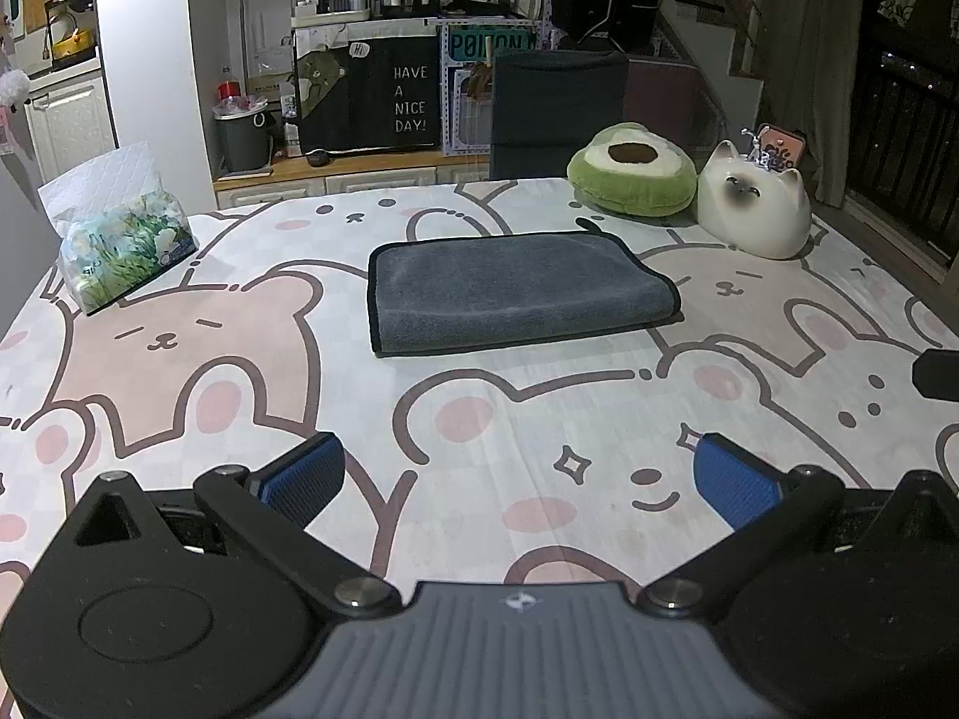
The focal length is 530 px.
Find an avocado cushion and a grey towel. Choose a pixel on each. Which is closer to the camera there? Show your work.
Avocado cushion: at (633, 167), depth ≈ 66.5 cm
Grey towel: at (521, 291), depth ≈ 53.7 cm
Depths: 53.7 < 66.5
Closer to the camera: grey towel
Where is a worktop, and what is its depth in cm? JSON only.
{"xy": [535, 457], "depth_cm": 38.7}
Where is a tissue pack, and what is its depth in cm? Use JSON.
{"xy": [119, 240], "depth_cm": 49.8}
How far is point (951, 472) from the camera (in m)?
0.362
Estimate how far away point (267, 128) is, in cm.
206.2
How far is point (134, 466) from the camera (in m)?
0.334
